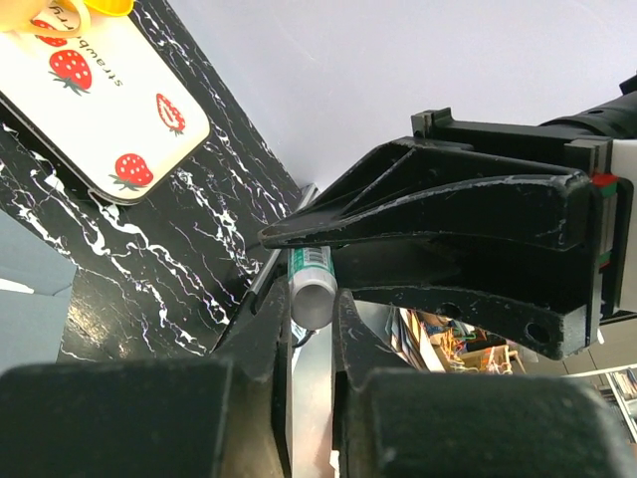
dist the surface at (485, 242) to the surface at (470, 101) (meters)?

0.660 m

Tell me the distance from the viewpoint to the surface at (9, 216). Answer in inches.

12.9 in

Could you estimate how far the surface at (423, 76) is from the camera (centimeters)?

71.4 cm

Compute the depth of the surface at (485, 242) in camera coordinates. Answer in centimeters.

15.6 cm

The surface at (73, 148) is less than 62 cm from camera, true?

yes

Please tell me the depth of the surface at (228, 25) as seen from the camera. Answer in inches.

28.7 in

